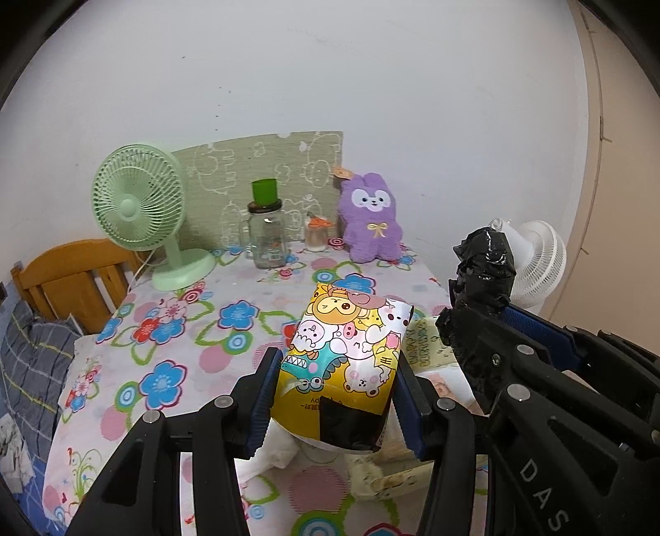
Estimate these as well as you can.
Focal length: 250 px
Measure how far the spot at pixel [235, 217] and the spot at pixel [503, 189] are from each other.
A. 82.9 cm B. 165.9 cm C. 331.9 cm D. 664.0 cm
A
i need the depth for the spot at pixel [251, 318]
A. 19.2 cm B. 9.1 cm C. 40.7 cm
C
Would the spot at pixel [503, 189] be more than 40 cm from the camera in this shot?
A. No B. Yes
B
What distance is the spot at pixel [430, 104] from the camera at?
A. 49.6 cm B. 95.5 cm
A
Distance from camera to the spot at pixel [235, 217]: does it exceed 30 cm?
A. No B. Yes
B
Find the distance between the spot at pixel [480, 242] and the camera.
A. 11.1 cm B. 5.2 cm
A
